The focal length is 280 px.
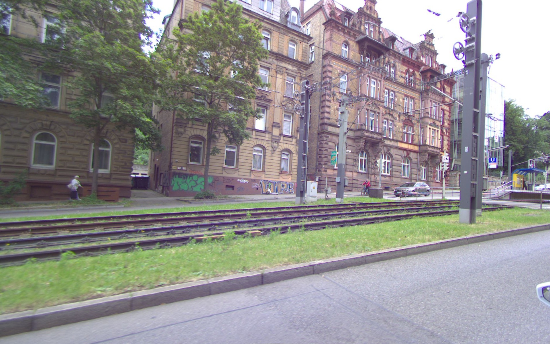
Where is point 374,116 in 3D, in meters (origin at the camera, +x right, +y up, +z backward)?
(11.33, 6.41, -32.87)

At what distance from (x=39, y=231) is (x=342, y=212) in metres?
9.41

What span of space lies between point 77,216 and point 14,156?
12.7 m

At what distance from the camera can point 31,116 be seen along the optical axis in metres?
17.3

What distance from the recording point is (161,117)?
86.4 ft

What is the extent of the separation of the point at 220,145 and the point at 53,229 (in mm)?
16930

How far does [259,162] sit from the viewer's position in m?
26.1

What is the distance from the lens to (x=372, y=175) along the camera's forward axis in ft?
112

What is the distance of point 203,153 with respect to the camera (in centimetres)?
2292

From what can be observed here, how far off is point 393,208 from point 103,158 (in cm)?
1871

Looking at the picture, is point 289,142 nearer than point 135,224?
No

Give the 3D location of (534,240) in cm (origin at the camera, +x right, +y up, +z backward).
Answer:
(628, -156, -688)

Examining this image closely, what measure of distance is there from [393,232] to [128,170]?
1892 cm

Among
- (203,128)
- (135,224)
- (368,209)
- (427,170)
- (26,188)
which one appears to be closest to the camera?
(135,224)

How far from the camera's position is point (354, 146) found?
105 feet

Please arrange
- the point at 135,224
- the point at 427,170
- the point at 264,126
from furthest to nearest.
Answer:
1. the point at 427,170
2. the point at 264,126
3. the point at 135,224

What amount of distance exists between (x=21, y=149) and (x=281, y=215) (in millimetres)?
17084

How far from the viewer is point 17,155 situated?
17.0 meters

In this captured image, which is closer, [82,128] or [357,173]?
[82,128]

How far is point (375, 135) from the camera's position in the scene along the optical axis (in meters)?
32.9

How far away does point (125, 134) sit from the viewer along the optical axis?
20.0 metres

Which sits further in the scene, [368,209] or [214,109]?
[214,109]

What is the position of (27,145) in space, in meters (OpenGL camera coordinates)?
(-15.22, 1.69, -17.20)
